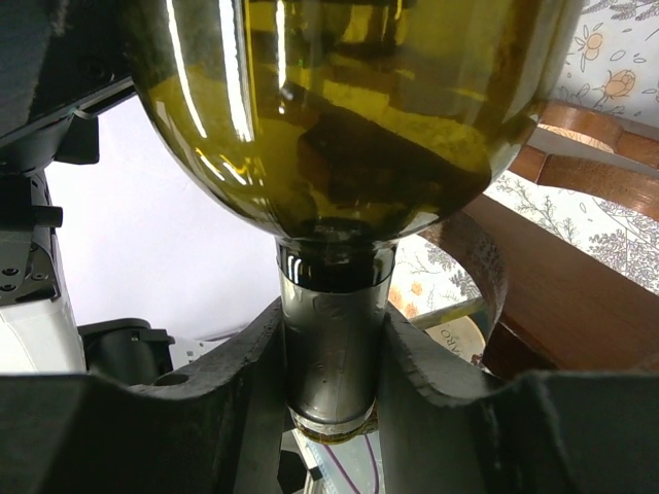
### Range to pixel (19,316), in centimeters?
22.9

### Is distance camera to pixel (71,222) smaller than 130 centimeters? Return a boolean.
True

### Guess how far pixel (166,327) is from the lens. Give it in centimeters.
87.5

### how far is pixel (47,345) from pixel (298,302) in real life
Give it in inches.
9.9

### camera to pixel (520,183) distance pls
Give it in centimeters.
36.4

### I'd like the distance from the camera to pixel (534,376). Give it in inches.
1.4

